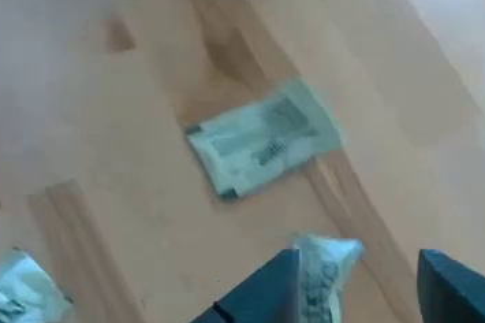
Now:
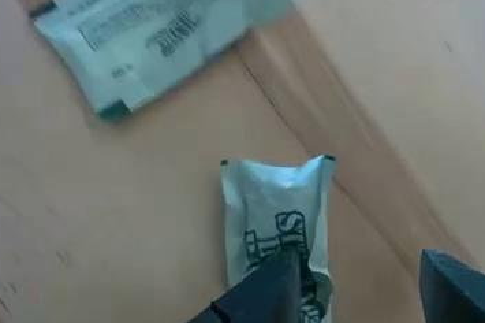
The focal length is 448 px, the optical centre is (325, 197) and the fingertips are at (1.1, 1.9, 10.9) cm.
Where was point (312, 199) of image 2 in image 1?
[344, 260]
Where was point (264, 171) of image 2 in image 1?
[318, 240]
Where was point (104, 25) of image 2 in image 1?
[228, 143]
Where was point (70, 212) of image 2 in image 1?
[194, 254]
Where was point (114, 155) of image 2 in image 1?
[225, 223]
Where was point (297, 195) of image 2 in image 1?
[335, 259]
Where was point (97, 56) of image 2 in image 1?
[222, 161]
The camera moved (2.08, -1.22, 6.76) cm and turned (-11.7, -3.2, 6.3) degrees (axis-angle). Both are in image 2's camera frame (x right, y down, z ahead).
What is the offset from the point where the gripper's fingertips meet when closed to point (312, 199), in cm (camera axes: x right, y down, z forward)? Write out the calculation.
In image 1: (344, 260)
Lens distortion: small
With the camera's turn undone = (344, 260) rotated by (11.7, 3.2, -6.3) degrees = (371, 164)
Parallax in x = 371 - 312 = 59 px
Pixels from centre = 371 - 325 = 46 px
Depth = (focal length · move right - pixels from centre · move ahead) / parallax = (448 · 2.08 - 46 · 6.76) / 59 = (931.84 - 310.96) / 59 = 620.88 / 59 = 10.5 cm
Right of the camera = (x - centre x) · depth / focal length = (312 - 325) · 10.5 / 448 = -0.3 cm
Down from the camera = (y - centre y) · depth / focal length = (199 - 197) · 10.5 / 448 = 0.0 cm
Offset = (right, down, depth) - fingertips = (-0.3, 0.0, 10.5) - (1.1, 1.9, 10.9) = (-1.4, -1.9, -0.4) cm
Would the fingertips close on that exact spot? no
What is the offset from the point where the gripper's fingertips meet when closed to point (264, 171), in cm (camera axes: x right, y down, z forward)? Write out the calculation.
In image 1: (318, 240)
Lens distortion: small
With the camera's turn undone = (318, 240) rotated by (11.7, 3.2, -6.3) degrees = (343, 147)
Parallax in x = 343 - 264 = 79 px
Pixels from centre = 343 - 325 = 18 px
Depth = (focal length · move right - pixels from centre · move ahead) / parallax = (448 · 2.08 - 18 · 6.76) / 79 = (931.84 - 121.68) / 79 = 810.16 / 79 = 10.3 cm
Right of the camera = (x - centre x) · depth / focal length = (264 - 325) · 10.3 / 448 = -1.4 cm
Down from the camera = (y - centre y) · depth / focal length = (171 - 197) · 10.3 / 448 = -0.6 cm
Offset = (right, down, depth) - fingertips = (-1.4, -0.6, 10.3) - (1.1, 1.9, 10.9) = (-2.5, -2.5, -0.6) cm
Would the fingertips close on that exact spot? no
